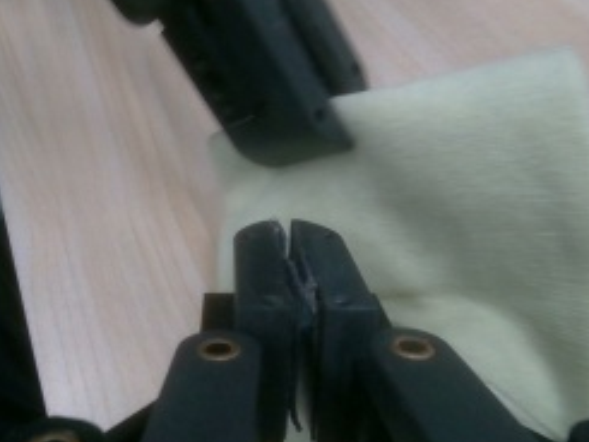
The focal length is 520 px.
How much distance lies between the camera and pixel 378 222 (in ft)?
0.366

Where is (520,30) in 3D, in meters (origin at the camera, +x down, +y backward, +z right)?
(-0.061, -0.176, 0.071)

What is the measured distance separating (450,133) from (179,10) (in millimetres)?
58

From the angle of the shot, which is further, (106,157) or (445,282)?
(106,157)

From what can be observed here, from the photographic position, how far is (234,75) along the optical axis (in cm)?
10.5

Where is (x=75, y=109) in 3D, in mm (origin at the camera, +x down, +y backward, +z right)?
(-39, -176, -77)

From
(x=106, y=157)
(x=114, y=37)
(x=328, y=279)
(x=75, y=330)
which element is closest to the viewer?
(x=328, y=279)

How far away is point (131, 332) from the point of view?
0.440ft

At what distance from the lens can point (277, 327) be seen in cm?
6.8

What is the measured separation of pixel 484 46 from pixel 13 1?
18.7 cm

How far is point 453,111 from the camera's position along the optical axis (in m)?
0.109

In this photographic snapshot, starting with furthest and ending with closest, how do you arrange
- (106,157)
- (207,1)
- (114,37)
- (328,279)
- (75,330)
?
(114,37) → (106,157) → (75,330) → (207,1) → (328,279)

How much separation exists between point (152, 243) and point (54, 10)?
12.4 cm

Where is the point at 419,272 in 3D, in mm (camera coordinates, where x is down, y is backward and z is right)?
(11, -110, 25)

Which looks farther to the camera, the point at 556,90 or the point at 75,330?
the point at 75,330

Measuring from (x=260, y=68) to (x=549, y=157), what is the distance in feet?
0.188

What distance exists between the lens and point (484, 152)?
10.8cm

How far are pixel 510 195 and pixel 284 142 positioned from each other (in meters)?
0.046

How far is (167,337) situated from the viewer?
5.23 inches

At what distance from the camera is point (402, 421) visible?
2.16 inches

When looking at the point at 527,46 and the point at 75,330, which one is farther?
the point at 527,46

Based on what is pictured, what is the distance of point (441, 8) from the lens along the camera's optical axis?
184mm

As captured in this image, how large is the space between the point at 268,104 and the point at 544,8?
0.400ft
